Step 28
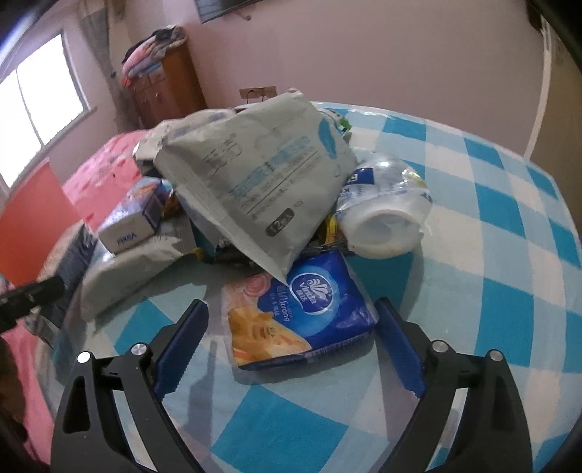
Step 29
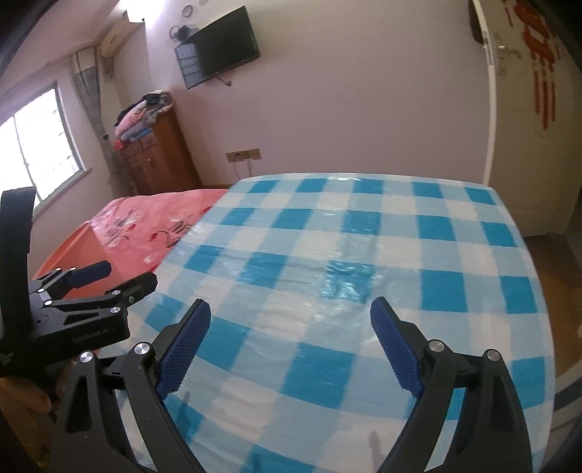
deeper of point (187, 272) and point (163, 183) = point (163, 183)
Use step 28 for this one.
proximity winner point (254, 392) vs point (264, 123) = point (254, 392)
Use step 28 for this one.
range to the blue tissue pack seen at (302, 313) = 108mm
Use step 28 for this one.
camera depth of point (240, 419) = 92mm
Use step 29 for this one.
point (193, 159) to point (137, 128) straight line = 677mm
